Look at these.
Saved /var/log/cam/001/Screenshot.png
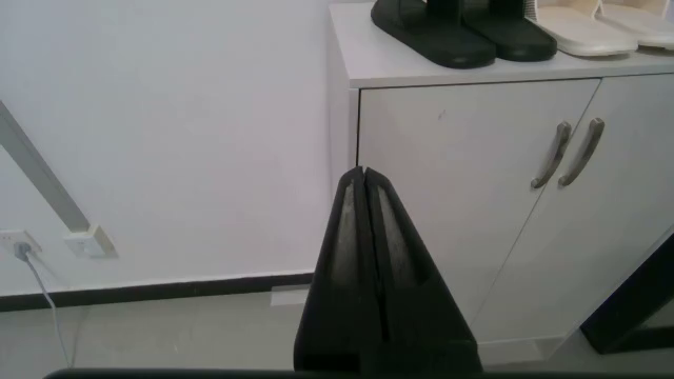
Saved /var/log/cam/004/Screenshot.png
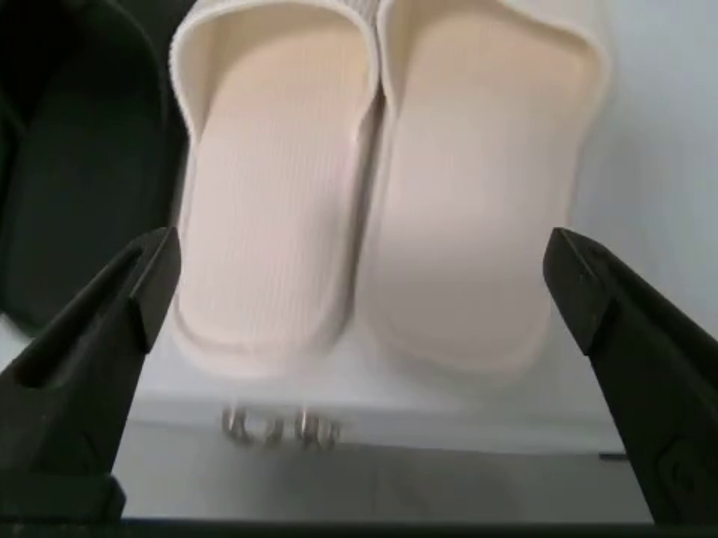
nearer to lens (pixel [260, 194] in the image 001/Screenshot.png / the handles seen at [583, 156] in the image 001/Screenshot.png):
The handles seen at [583, 156] in the image 001/Screenshot.png.
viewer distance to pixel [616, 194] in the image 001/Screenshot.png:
503 mm.
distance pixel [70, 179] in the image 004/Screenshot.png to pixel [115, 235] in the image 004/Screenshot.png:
54 mm.
